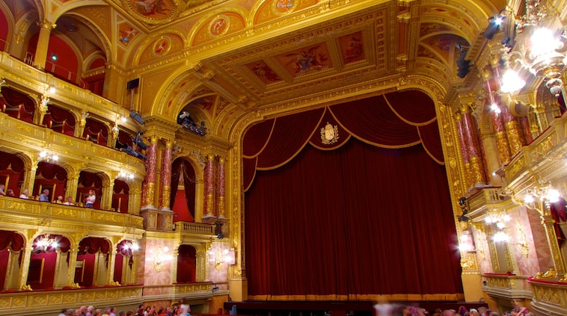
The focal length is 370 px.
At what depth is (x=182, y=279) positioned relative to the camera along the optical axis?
1820 cm

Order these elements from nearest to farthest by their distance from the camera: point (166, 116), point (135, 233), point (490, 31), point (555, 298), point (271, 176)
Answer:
point (555, 298) → point (490, 31) → point (135, 233) → point (166, 116) → point (271, 176)

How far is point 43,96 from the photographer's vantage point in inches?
541

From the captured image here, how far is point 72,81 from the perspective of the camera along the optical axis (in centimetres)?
1778

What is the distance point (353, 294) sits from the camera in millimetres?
17546

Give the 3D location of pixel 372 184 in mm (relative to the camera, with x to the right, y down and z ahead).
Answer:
(4451, 1331, 18914)

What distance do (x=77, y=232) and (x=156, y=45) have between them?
9.69 metres

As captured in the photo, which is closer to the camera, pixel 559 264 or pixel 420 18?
pixel 559 264

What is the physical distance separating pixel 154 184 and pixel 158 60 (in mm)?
6100

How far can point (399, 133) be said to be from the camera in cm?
1823

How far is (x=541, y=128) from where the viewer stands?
9510 mm

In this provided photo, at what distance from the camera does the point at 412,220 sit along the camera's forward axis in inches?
694

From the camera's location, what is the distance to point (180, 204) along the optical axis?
18.6 meters

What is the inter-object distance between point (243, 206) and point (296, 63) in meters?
8.14

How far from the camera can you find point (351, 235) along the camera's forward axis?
18475 mm

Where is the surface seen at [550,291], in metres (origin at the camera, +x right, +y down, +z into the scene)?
(5.96, 3.00, 8.44)

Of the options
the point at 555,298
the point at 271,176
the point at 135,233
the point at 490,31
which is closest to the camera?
the point at 555,298

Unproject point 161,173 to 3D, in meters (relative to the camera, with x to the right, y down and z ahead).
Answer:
(-5.54, 0.72, 16.85)

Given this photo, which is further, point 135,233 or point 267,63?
point 267,63

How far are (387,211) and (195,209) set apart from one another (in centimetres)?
966

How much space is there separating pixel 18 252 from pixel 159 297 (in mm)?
5354

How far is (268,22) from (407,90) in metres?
7.61

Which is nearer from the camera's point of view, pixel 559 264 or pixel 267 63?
pixel 559 264
